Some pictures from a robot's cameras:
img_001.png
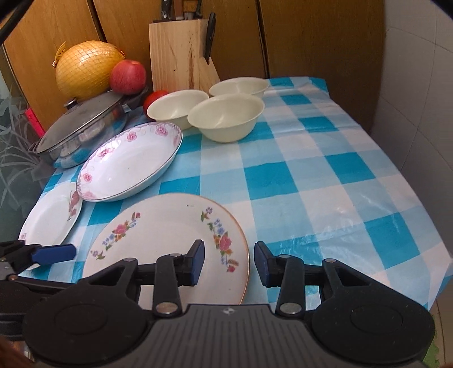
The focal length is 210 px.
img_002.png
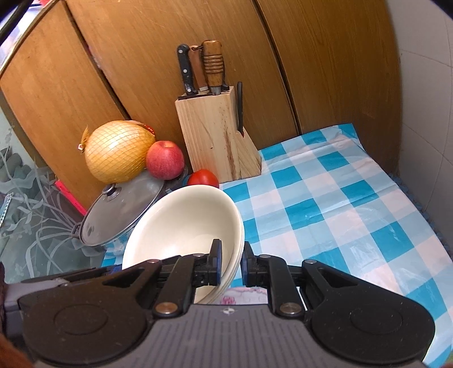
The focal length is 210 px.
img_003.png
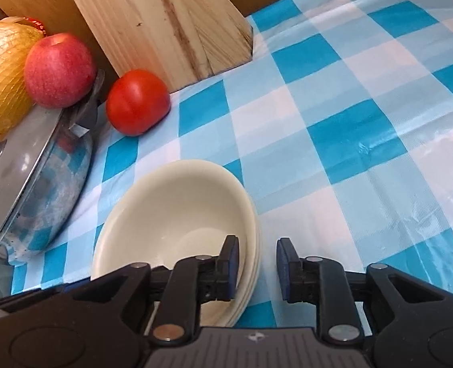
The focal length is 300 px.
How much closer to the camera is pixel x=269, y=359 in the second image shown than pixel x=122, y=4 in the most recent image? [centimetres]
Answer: 20.3 cm
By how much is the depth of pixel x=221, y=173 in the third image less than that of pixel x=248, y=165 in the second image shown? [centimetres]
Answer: 30.0 cm
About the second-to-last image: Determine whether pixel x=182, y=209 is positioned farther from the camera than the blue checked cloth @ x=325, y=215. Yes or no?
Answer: No
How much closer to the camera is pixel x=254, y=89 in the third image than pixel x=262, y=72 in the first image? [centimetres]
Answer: 20.6 cm
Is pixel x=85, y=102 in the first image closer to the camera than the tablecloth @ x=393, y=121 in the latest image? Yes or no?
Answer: No
